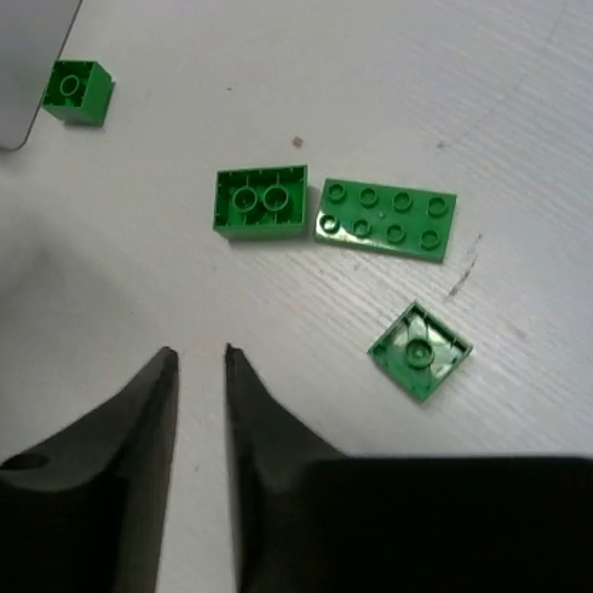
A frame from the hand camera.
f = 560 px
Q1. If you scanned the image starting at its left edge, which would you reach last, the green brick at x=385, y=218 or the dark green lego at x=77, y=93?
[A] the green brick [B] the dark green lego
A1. [A] the green brick

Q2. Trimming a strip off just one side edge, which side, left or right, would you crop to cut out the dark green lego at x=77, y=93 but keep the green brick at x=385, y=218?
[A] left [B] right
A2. [A] left

